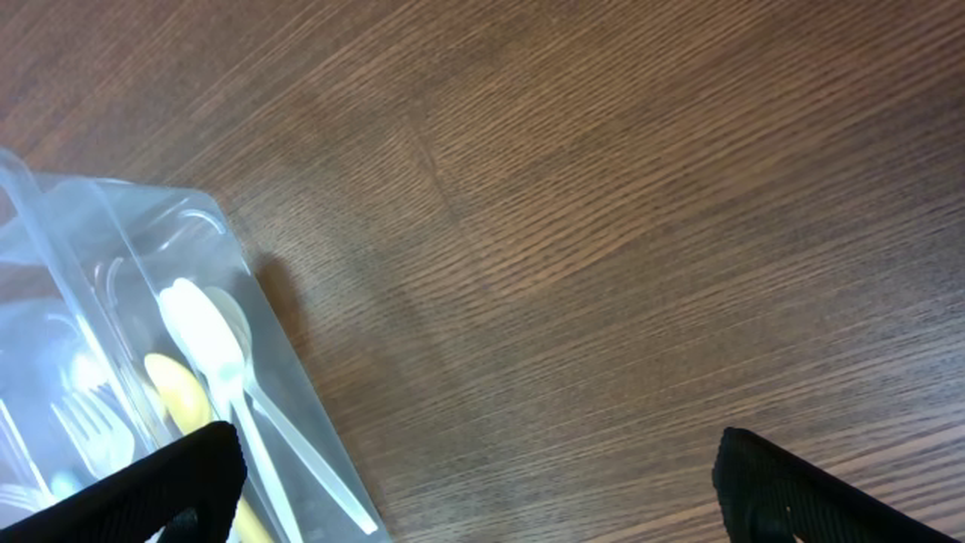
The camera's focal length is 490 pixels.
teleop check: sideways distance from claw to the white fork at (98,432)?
Left: 25 centimetres

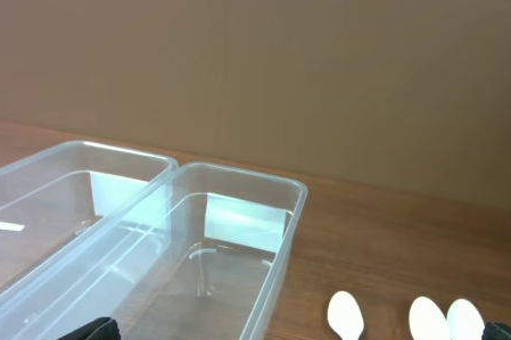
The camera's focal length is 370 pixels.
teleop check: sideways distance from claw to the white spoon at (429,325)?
Right: 12 centimetres

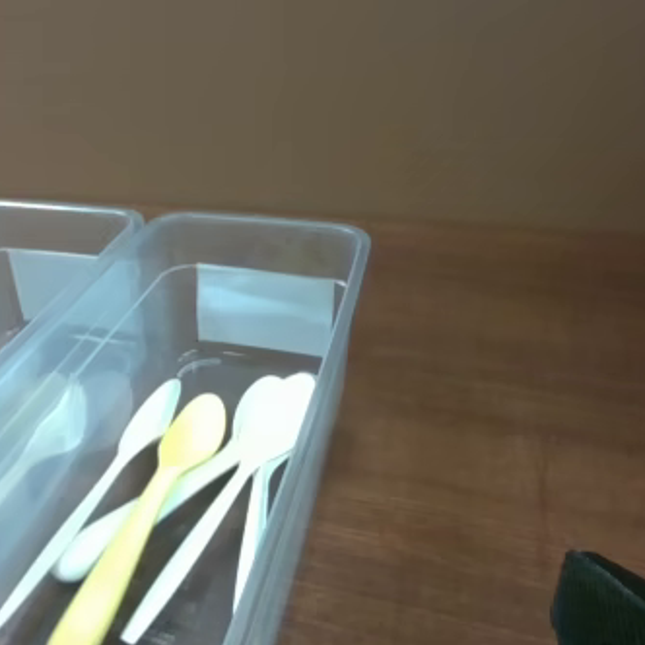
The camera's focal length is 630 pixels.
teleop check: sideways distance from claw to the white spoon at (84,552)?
Left: 8 centimetres

